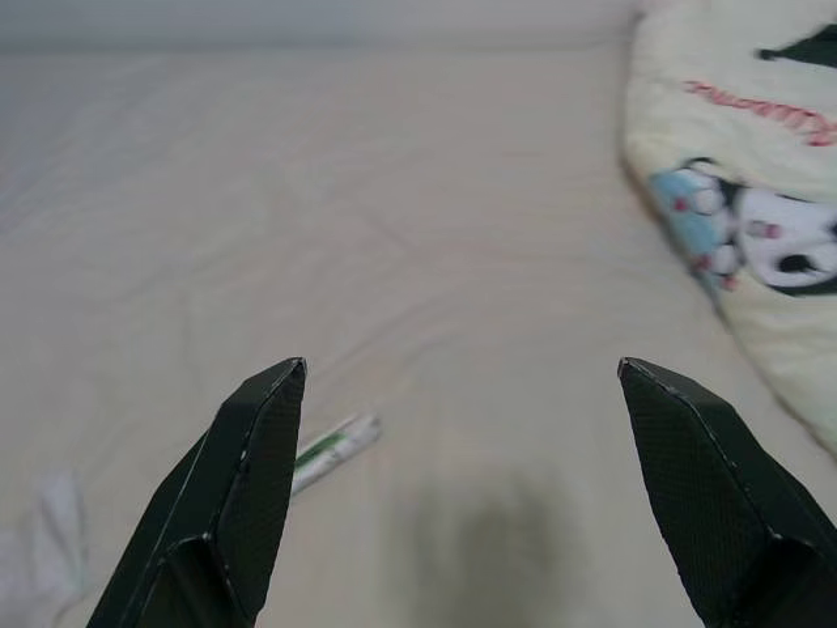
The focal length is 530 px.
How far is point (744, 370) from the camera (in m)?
0.423
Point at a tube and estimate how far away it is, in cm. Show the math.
Location: (332, 450)
Edges: (320, 435), (339, 463)
Apparent size = sqrt((339 - 320)^2 + (463 - 435)^2) = 34 px
Physical size: about 2.7 cm
Distance from the camera = focal length * physical size / apparent size = 530 * 2.7 / 34 = 42.1 cm
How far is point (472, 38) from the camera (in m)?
0.838
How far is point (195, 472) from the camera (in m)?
0.074
